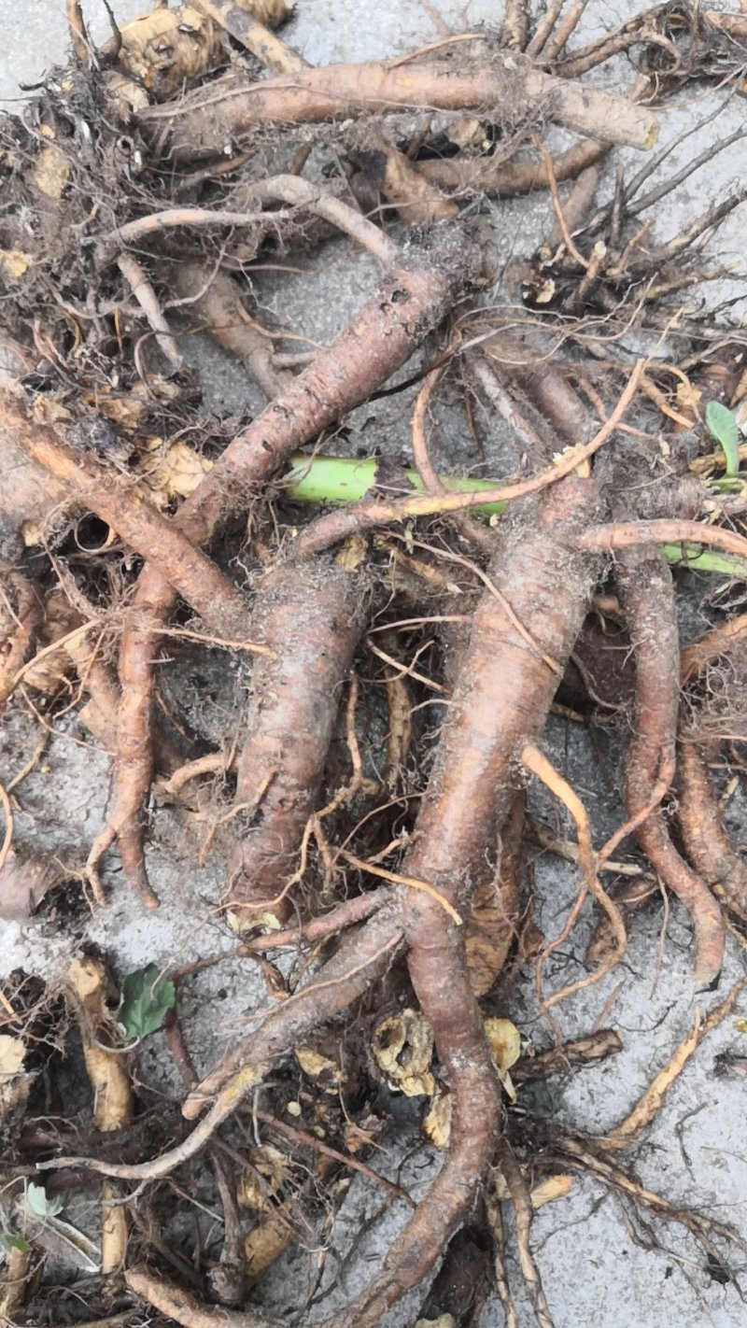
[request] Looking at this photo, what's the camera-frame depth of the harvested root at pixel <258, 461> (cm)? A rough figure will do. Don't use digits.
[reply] Thirty-three centimetres
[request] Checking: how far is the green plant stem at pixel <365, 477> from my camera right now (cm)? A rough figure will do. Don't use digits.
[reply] Thirty-four centimetres
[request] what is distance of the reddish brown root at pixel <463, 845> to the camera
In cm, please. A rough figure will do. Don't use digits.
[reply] Thirty-two centimetres
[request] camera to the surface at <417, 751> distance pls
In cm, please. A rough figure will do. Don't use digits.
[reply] Thirty-seven centimetres
